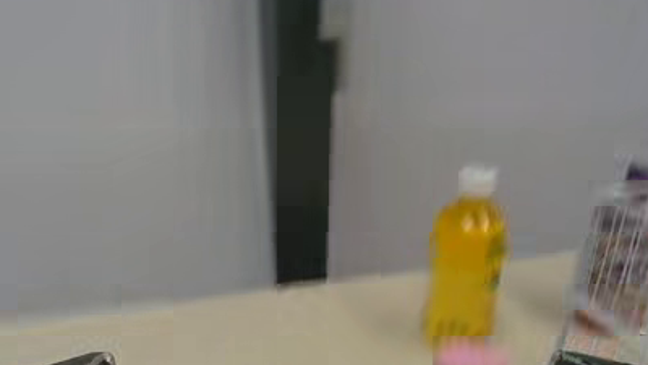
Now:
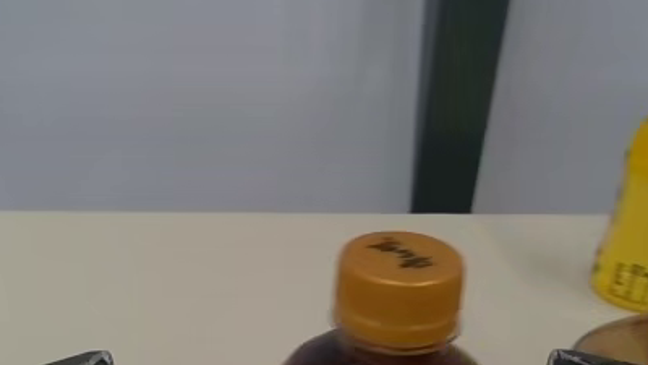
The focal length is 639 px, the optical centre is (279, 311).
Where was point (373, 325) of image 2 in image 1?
out of view
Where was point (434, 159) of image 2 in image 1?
[289, 233]
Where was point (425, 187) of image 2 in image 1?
[283, 254]
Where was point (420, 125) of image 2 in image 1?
[273, 206]
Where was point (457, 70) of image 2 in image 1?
[297, 159]
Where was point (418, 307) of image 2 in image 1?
out of view
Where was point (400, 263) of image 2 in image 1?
out of view
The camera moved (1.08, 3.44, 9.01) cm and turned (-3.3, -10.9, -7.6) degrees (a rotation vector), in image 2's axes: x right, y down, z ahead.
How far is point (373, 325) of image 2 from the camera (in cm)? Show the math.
Same point in image 1: out of view, so can't triangulate
Estimated depth ≈ 14.3 cm
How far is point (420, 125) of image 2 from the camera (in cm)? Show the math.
Same point in image 1: (273, 206)
Lens distortion: small
Corrected for the turn = (273, 206) rotated by (3.3, 10.9, 7.6) degrees = (413, 174)
Disparity in y = 174 - 125 = 49 px
Pixels from centre = 174 - 311 = -137 px
Depth = (focal length · move down - pixels from centre · move ahead) / disparity = (639 · 3.44 - (-137) · 9.01) / 49 = (2198.16 - (-1234.37)) / 49 = 3432.53 / 49 = 70.1 cm
